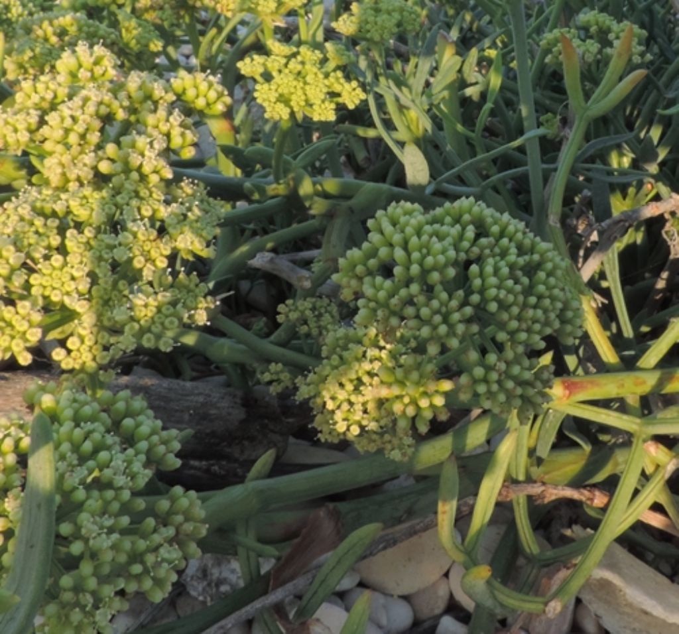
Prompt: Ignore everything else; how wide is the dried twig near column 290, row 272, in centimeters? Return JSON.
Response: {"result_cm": 0.5}

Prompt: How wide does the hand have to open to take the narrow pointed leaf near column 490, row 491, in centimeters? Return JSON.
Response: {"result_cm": 0.5}

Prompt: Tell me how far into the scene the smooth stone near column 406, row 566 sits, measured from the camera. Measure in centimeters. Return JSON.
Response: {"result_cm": 38.3}

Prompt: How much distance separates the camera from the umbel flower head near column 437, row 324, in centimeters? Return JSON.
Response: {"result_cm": 31.7}

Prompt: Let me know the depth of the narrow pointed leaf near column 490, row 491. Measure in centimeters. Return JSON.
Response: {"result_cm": 33.4}

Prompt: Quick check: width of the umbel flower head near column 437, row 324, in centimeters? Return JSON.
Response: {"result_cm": 5.7}

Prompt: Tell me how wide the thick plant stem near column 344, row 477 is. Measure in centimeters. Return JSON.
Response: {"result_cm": 0.7}

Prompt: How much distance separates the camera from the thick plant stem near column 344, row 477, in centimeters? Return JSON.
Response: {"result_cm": 35.0}

